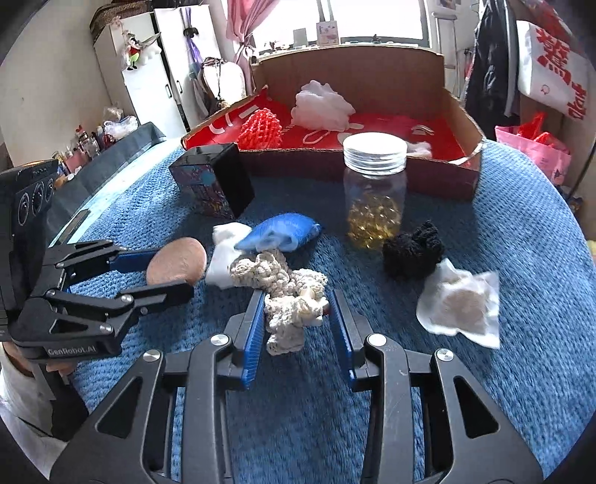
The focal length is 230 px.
(1) Is the jar located at (375, 189) farther from the camera than the cardboard box located at (323, 164), or is it the other way around? Reply in plain English.
Solution: The cardboard box, I'd say.
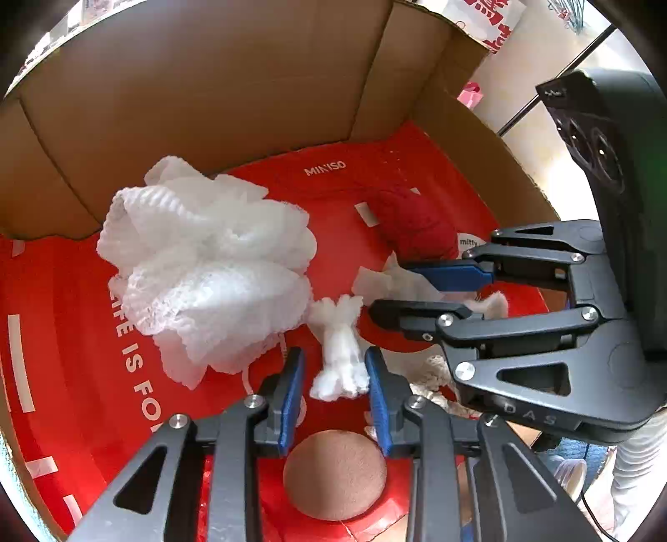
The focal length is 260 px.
(2) Is the spot at pixel (179, 276) farther from the camera than the white wad located at (340, 350), or is it the other way around? Reply in plain English.
Solution: The white wad located at (340, 350), I'd say.
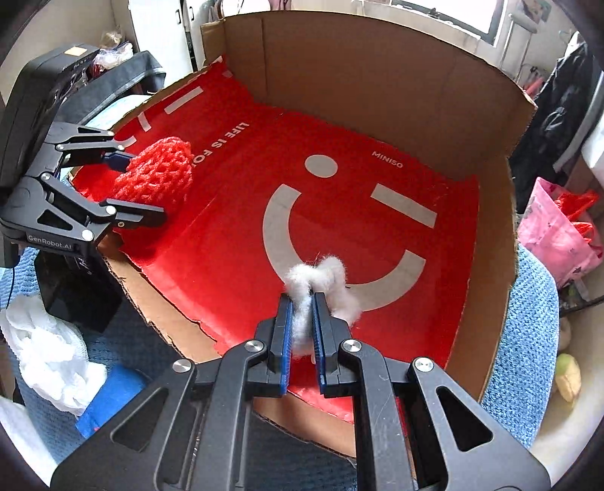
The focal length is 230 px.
(3) Is the spot at pixel (150, 107) farther from the camera than the white fluffy tuft located at (328, 272), or is it the other way around? Reply in plain English.
Solution: The spot at pixel (150, 107), I'd say.
